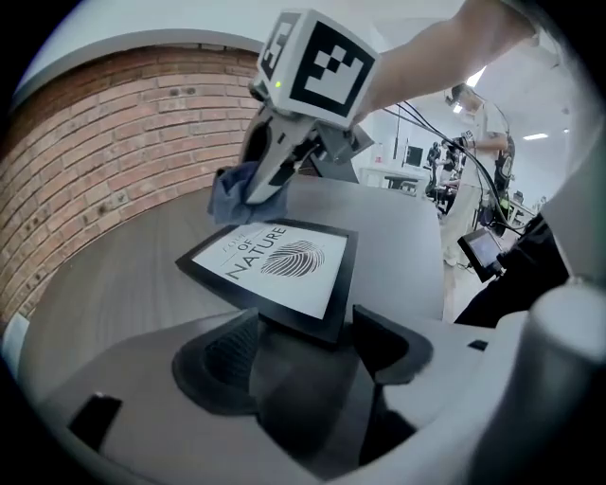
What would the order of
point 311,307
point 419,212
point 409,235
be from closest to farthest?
point 311,307 < point 409,235 < point 419,212

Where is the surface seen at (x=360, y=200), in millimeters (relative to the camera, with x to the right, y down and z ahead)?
(140, -101, 350)

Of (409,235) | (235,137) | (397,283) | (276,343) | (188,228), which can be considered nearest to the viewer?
(276,343)

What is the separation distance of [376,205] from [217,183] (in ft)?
1.08

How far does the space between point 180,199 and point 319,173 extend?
0.71 metres

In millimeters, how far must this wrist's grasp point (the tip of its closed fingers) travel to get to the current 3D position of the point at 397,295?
84

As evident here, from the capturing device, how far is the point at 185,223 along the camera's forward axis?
269 millimetres

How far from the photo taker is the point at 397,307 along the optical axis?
0.11 metres

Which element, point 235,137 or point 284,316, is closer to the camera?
point 284,316

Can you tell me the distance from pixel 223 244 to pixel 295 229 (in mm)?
107

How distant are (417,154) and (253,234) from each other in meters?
3.80

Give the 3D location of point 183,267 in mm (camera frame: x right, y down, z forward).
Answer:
(-152, 35, 143)

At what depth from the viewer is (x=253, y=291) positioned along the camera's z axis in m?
0.12

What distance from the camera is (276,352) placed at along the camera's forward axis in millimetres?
86

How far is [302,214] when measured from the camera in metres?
0.28

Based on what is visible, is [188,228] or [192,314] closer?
[192,314]

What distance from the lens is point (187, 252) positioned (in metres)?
0.17

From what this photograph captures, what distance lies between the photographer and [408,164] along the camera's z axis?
2.58 metres

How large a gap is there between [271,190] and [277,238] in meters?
0.07

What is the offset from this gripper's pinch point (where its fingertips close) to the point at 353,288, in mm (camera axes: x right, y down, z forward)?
(38, -5, 22)

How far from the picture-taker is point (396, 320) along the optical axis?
102 mm

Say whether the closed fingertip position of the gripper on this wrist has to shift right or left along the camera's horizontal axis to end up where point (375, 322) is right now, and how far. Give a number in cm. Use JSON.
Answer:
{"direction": "right", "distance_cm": 2.9}

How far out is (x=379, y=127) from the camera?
122.7 centimetres

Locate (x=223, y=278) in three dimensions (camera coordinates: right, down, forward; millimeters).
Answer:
(-86, 40, 135)

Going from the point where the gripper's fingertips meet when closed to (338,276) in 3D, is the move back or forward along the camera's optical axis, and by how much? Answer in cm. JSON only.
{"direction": "forward", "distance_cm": 3.1}

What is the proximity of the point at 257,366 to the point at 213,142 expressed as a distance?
773mm

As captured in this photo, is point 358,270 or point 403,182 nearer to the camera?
point 358,270
